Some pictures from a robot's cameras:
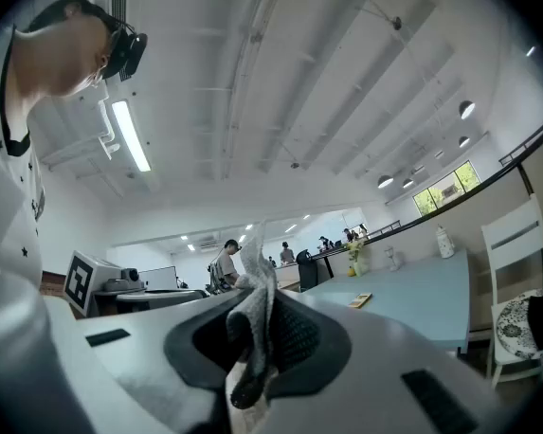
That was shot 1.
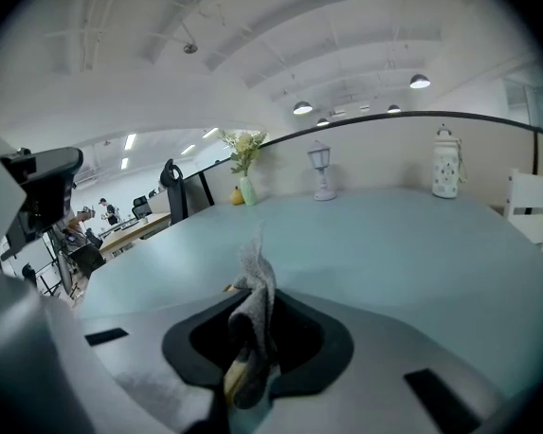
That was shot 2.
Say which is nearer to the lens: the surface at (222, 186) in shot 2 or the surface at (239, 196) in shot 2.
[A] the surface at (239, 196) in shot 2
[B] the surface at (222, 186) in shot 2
A
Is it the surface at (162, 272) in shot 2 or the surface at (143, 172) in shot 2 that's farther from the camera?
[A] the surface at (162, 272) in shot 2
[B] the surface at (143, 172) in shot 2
B
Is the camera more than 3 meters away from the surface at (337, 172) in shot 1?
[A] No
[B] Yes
B
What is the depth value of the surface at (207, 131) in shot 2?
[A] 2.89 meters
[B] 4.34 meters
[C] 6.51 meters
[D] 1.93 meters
B
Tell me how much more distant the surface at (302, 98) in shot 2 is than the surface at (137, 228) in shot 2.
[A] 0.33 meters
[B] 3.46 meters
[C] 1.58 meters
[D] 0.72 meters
B
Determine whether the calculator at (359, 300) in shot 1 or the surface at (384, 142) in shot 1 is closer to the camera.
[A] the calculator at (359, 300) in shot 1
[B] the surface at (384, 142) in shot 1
A
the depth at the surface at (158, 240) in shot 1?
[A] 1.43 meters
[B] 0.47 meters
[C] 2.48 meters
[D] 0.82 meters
C
